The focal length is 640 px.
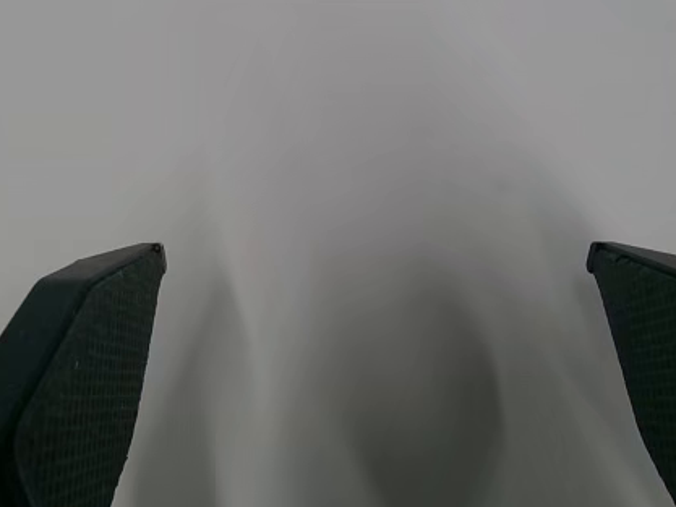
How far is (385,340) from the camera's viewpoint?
4.76 inches

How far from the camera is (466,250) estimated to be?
0.130m

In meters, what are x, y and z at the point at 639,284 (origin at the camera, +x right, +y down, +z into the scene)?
(0.041, 0.004, 0.089)

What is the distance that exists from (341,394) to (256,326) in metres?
0.021

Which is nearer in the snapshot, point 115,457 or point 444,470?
point 115,457

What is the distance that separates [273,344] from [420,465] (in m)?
0.034

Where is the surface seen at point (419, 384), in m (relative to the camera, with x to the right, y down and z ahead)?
(0.014, 0.023, 0.116)

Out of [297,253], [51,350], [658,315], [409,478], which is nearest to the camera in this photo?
[51,350]

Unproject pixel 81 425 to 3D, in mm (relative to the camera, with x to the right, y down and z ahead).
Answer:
(-28, 19, 70)

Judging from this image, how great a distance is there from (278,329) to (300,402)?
15 millimetres

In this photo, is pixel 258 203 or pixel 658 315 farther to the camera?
pixel 258 203

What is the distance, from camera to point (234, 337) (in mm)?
122

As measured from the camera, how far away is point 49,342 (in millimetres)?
65

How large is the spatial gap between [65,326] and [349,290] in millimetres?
68

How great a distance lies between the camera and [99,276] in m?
0.076

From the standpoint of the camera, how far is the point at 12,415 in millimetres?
58

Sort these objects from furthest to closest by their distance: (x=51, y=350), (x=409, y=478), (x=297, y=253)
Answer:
1. (x=297, y=253)
2. (x=409, y=478)
3. (x=51, y=350)

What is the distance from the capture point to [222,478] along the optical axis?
108 mm

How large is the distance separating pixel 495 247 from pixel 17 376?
0.094 metres

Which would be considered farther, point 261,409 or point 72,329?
point 261,409

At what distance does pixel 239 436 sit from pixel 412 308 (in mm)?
40

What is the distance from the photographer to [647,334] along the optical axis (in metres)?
0.088

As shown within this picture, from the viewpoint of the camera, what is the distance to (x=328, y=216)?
0.450ft
